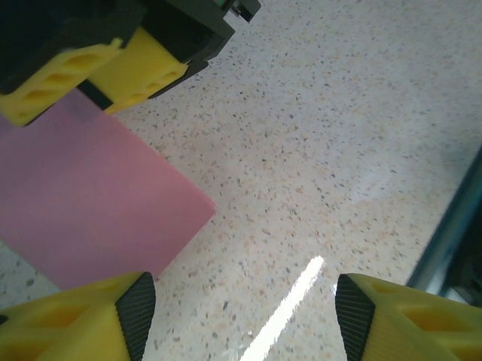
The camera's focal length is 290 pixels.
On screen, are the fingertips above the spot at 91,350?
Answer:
yes
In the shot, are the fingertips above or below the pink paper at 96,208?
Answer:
below
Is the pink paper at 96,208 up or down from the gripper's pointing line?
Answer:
down
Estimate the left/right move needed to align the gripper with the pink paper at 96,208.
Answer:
9.1 cm to the left
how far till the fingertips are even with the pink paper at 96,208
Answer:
8.2 cm
